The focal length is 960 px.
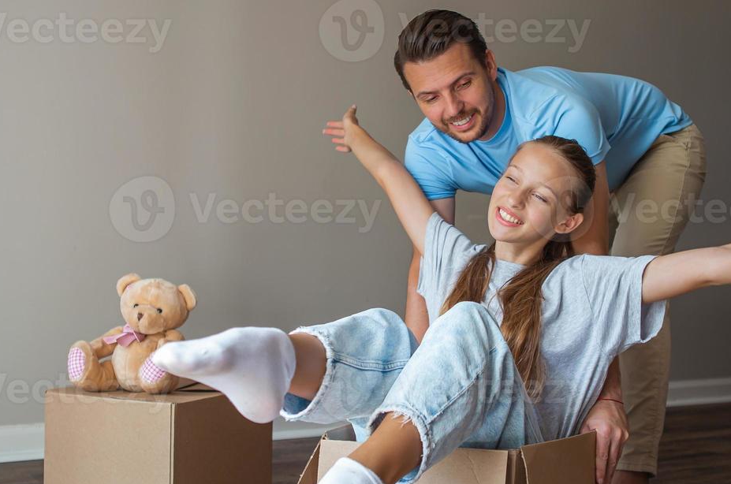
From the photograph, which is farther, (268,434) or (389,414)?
(268,434)

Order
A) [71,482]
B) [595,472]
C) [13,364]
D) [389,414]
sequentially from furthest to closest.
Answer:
[13,364], [71,482], [595,472], [389,414]

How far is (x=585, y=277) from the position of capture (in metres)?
1.47

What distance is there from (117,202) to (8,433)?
607mm

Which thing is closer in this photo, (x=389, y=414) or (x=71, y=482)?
(x=389, y=414)

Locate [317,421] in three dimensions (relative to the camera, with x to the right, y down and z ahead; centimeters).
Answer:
(-6, 24, 127)

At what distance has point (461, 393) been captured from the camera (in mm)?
1170

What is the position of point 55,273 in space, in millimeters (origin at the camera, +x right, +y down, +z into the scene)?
(-750, 75, 2365)

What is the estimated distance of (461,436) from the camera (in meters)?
1.19

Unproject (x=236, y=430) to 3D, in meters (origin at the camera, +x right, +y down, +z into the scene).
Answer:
(-0.24, 0.36, 1.84)

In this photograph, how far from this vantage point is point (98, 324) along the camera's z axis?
2.40 m

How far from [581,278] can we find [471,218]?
1378 mm

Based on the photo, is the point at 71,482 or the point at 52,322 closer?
the point at 71,482

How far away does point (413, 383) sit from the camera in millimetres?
1154

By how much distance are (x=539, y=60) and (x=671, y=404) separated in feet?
4.15

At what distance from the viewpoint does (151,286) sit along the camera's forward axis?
6.28 ft

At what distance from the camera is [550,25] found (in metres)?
2.99

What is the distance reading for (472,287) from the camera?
5.07 feet

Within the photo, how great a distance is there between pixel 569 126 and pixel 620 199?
40cm

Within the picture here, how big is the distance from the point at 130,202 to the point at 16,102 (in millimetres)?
353

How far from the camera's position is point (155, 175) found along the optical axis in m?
2.45

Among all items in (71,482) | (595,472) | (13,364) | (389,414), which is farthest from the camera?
(13,364)

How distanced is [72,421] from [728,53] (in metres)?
2.68
